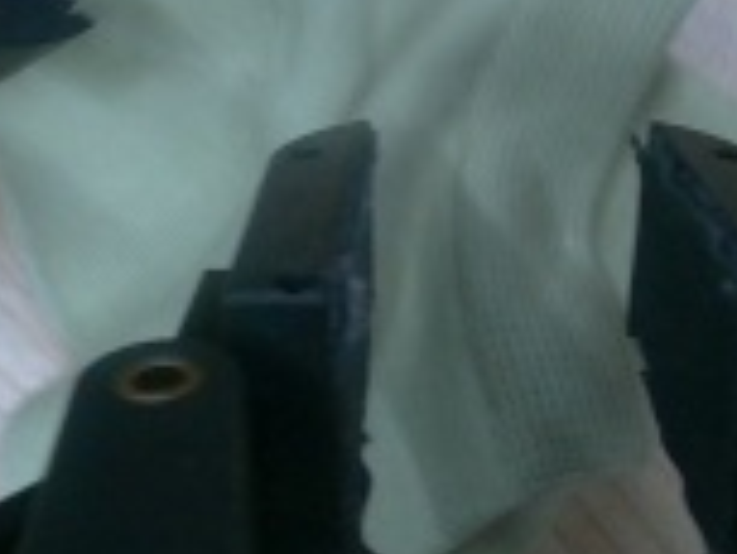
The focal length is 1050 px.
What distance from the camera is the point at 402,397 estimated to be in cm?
10.5

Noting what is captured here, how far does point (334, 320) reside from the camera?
0.074 m

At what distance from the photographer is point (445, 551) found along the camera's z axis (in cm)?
11.6

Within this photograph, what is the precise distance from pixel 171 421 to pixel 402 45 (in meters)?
0.060

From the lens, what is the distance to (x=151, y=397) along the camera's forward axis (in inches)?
2.70

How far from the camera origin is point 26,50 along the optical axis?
4.48 inches

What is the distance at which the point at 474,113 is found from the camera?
108 mm

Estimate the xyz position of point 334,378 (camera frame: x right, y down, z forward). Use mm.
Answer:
(-2, 7, 75)

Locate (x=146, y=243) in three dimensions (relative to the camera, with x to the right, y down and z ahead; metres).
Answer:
(-0.025, -0.004, 0.120)

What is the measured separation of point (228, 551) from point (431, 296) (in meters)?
0.054

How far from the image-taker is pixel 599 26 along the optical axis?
0.352 ft

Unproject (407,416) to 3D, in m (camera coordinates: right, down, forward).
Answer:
(0.004, 0.013, 0.105)

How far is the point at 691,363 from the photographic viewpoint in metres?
0.084

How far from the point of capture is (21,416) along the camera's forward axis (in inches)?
5.10

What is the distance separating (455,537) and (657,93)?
0.174 feet
